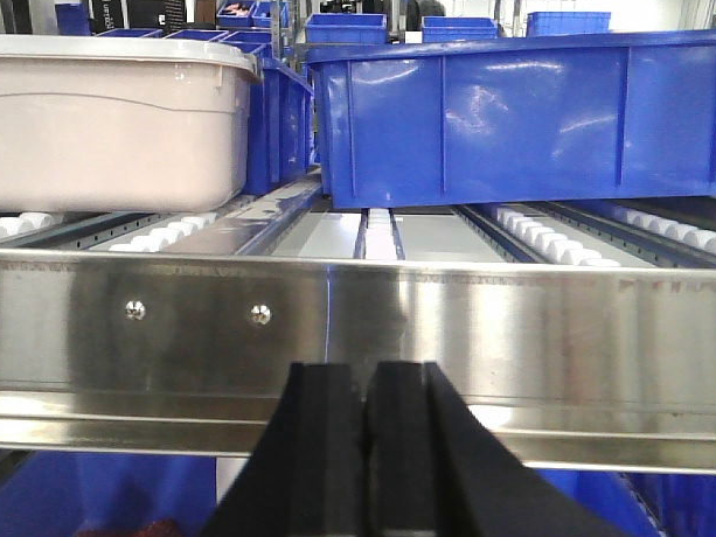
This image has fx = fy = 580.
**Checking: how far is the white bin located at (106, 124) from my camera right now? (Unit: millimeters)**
Depth: 495 mm.

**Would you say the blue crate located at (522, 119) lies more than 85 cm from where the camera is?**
Nope

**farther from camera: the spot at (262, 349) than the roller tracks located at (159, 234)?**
Nope

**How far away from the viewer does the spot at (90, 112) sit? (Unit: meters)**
Roughly 0.492 m from the viewpoint.

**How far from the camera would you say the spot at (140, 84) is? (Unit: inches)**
About 19.0 in from the camera.

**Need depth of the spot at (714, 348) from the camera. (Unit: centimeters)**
Roughly 25.2 cm.

